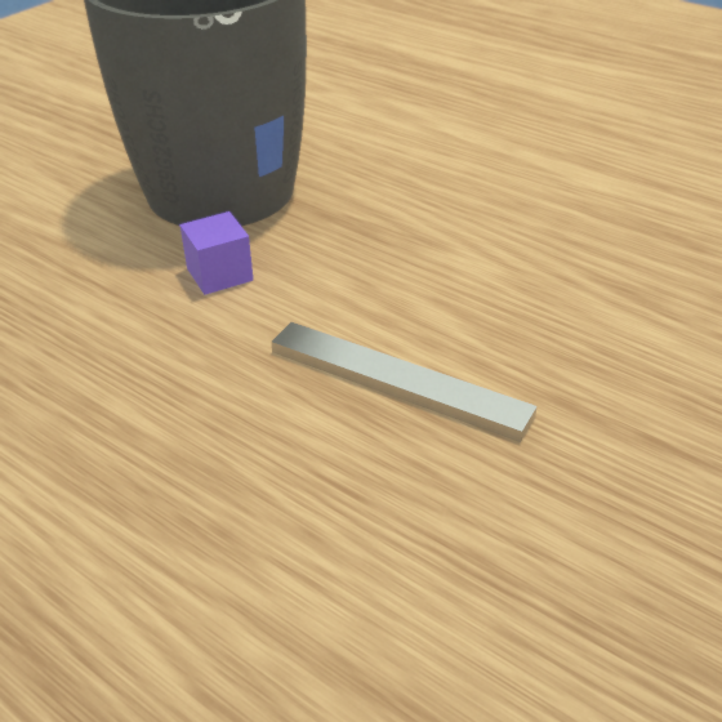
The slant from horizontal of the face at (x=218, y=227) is 0°.
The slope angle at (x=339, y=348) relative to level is 0°.
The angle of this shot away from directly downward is 50°.
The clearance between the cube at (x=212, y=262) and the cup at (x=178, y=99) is 0.7 inches.
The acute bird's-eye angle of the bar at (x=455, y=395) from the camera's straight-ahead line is 60°.
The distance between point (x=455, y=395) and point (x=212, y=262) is 4.5 inches.
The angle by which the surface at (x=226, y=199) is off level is 80°.
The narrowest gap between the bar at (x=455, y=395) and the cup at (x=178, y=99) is 3.1 inches.
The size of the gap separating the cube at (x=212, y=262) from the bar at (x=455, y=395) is 1.5 inches.
